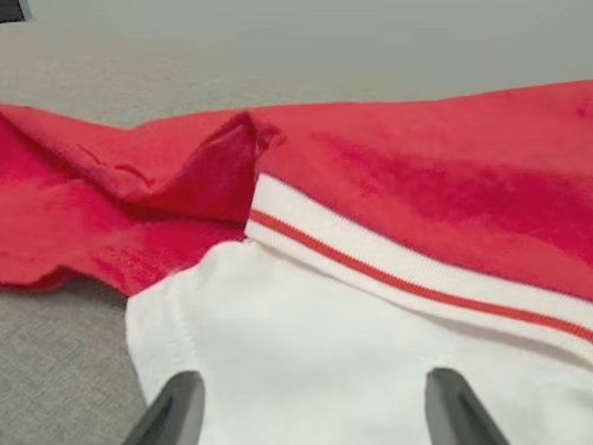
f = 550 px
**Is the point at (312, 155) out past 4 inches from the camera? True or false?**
True

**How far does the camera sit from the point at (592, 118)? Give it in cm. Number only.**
26.6

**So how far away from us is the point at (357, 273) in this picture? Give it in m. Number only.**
0.158

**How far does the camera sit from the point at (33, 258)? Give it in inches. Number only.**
7.8

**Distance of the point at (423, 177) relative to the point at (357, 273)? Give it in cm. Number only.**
3.9

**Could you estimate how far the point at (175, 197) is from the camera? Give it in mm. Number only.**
200

